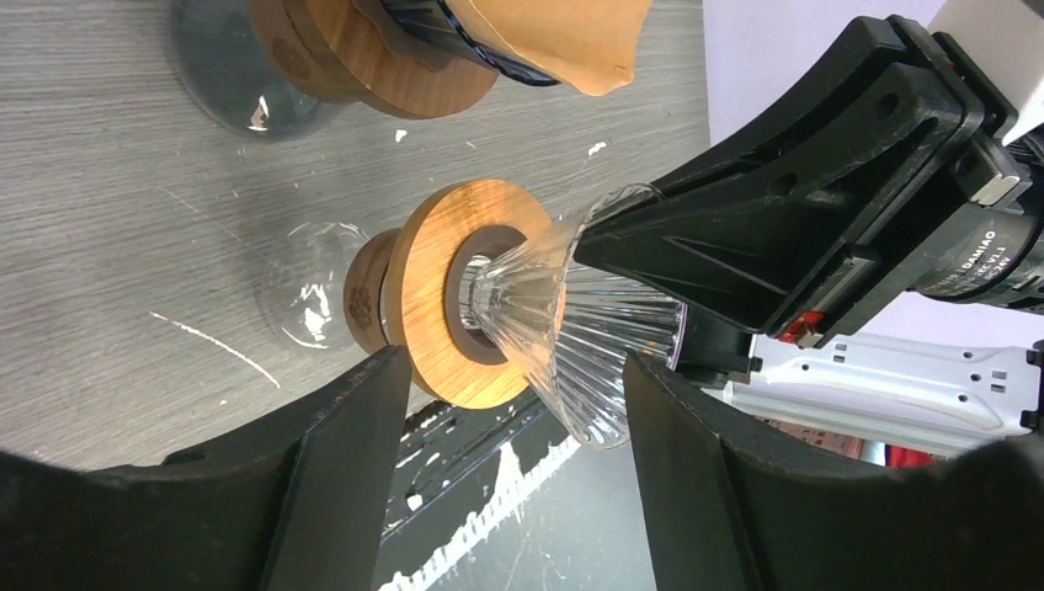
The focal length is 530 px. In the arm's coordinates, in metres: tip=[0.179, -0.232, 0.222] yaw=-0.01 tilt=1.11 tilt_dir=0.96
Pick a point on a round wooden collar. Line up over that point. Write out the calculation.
Round wooden collar: at (488, 202)
Spot straight below the gripper: (224, 321)
Gap right in the picture ≈ 0.051 m
Gap up in the picture ≈ 0.056 m
Picture right, in the arm's axes = (cos(yaw), sin(yaw)) = (cos(-0.01), sin(-0.01)) = (1.000, -0.010)
Picture up, in the arm's axes = (-sin(yaw), cos(yaw)) = (0.010, 1.000)
Move = gap right × picture right + gap up × picture up = 0.051 × (1.000, -0.010) + 0.056 × (0.010, 1.000) = (0.052, 0.055) m
New position = tip + move = (0.179, -0.232) + (0.052, 0.055) = (0.231, -0.177) m
Distance to move = √(0.052² + 0.055²) = 0.076 m
Lined up already (within 0.02 m)? 0.076 ≥ 0.02, so no
